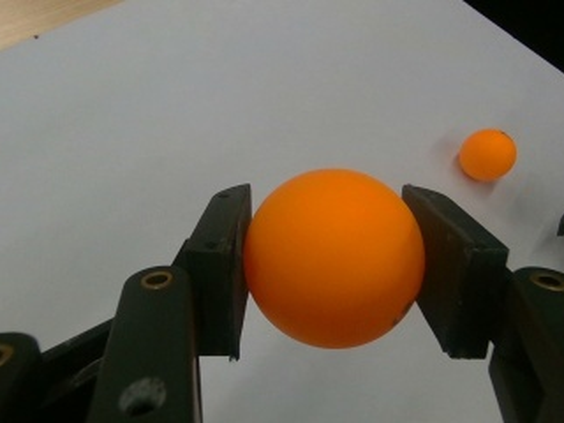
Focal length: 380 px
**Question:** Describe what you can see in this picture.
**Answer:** Two dark gripper fingers hold an orange ball above a pale grey surface, where another orange ball rests off to the right.

**Question:** From the camera's point of view, is the free ball at pixel (489, 155) or the spot at (460, 406) farther away?
**Answer:** The free ball at pixel (489, 155)

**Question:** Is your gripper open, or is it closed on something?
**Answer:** My gripper is closed around an orange ball.

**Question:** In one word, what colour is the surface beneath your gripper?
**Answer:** Grey

**Question:** Of the spot at (296, 140) and the held ball at pixel (335, 258), which sits deeper in the scene?
**Answer:** The spot at (296, 140)

